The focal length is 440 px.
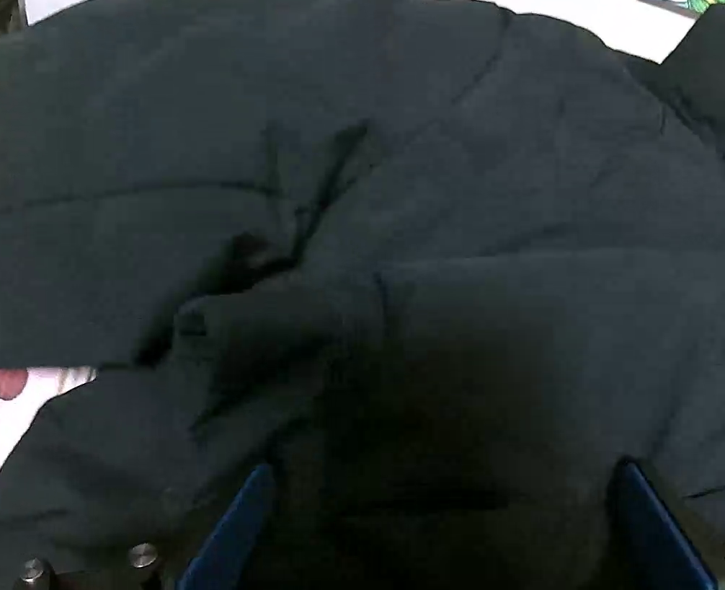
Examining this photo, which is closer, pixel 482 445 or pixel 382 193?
pixel 482 445

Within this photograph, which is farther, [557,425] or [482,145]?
[482,145]

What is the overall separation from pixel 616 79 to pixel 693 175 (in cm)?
7.3

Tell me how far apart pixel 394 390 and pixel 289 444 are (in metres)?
0.031

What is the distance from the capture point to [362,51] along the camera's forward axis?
0.534 feet

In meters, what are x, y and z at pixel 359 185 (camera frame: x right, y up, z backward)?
(-0.002, 0.034, -0.138)

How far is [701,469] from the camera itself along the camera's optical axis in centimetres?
9.6

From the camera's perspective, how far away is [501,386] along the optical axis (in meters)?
0.108

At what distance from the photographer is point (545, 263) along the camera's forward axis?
0.118 m

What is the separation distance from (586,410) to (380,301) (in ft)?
0.206

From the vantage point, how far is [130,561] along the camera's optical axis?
6.5 centimetres

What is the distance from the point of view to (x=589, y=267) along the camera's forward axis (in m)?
0.117

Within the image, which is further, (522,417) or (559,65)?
(559,65)

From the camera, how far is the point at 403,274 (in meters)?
0.123

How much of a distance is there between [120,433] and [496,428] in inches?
4.17

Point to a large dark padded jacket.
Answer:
(512, 229)

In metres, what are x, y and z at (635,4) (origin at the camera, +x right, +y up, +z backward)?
(0.277, 0.335, -0.344)

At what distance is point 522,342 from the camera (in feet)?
0.362
